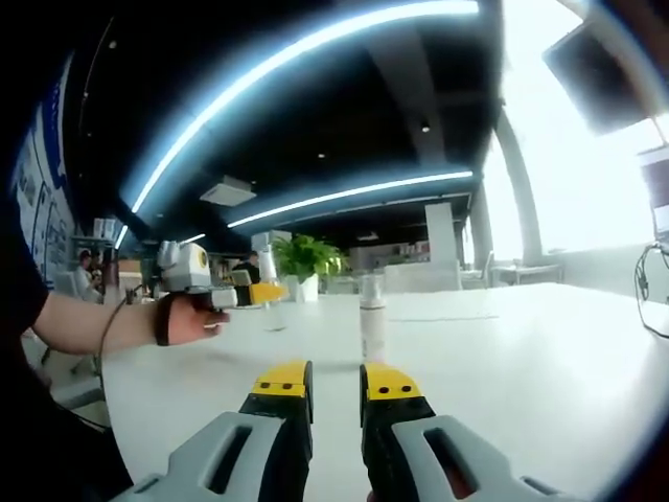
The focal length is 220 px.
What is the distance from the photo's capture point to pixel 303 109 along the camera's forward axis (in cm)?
211.1

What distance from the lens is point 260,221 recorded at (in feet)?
15.483

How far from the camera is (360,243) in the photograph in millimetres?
5172

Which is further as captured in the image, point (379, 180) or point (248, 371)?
point (379, 180)

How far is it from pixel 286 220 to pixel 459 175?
12.372ft

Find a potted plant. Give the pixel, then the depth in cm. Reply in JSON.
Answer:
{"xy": [303, 256], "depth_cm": 93.1}

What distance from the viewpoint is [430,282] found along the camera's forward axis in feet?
3.711

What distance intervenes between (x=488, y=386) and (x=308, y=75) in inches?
98.06

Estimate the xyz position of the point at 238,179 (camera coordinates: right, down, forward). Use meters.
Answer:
(-1.773, -1.314, 3.279)

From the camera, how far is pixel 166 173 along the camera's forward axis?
8.367 ft

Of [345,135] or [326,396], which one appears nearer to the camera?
[326,396]

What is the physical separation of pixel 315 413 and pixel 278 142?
3119mm

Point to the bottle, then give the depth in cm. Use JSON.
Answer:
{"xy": [268, 268], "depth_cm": 30.4}

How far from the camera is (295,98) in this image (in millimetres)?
1928

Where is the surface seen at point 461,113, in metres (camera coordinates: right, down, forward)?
(1.515, -1.851, 2.108)

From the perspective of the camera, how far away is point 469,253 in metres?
4.809

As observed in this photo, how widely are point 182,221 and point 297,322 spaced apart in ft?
16.899

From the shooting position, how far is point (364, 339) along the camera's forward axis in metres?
0.272

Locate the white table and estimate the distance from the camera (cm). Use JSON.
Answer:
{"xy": [523, 346], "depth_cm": 22.8}
